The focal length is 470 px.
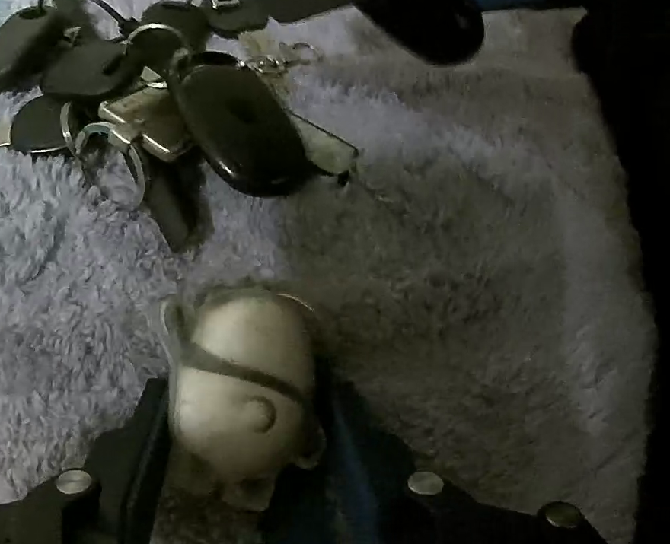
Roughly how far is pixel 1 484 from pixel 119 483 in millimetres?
50

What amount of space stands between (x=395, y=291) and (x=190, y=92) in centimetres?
8.4

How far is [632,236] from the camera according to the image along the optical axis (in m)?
0.179

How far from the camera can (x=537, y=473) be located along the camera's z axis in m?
0.131

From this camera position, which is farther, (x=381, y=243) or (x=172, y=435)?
(x=381, y=243)

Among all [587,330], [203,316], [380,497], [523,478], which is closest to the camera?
[380,497]

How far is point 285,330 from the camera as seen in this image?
10.7 cm

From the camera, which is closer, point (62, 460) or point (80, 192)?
point (62, 460)

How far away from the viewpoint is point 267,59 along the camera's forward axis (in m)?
0.156

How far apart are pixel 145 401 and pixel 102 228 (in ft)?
0.171

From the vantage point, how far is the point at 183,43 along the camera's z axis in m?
0.141

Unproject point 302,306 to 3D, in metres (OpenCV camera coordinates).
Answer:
(-0.009, 0.009, 0.126)

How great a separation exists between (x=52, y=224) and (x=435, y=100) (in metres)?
0.141

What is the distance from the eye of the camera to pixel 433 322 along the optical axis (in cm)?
13.6

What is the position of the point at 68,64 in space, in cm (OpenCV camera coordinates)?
(-8.3, -6.9, 12.3)

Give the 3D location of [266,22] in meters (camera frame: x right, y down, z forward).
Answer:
(-0.023, -0.098, 0.163)

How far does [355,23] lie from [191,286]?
0.422ft

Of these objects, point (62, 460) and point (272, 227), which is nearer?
point (62, 460)

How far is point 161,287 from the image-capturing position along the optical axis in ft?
0.388

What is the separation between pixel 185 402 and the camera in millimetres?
94

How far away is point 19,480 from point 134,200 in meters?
0.085

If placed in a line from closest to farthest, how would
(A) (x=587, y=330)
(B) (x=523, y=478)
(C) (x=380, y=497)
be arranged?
(C) (x=380, y=497)
(B) (x=523, y=478)
(A) (x=587, y=330)

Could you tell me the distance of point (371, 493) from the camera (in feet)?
0.255
